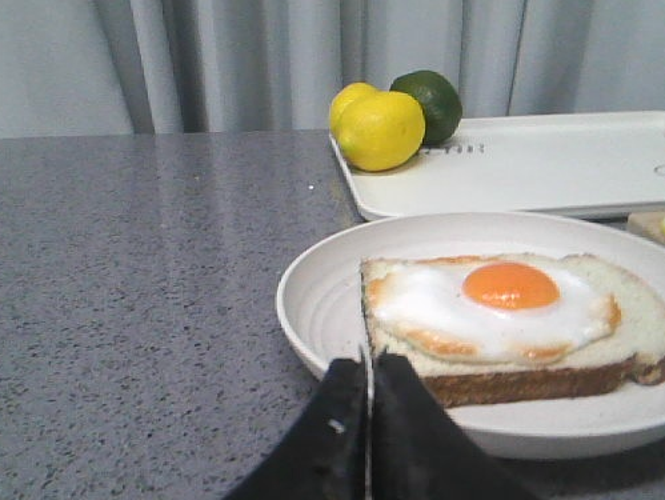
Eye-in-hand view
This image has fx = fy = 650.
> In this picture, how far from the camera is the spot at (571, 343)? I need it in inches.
Close to 10.1in.
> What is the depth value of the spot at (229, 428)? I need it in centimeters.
It's about 24.8cm away.
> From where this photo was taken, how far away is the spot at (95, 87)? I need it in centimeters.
66.8cm from the camera.
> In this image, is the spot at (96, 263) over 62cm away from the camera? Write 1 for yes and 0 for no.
0
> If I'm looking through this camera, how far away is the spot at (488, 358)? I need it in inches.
The depth is 9.8in.
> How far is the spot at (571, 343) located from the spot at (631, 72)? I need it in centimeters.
Roughly 61.4cm in a straight line.
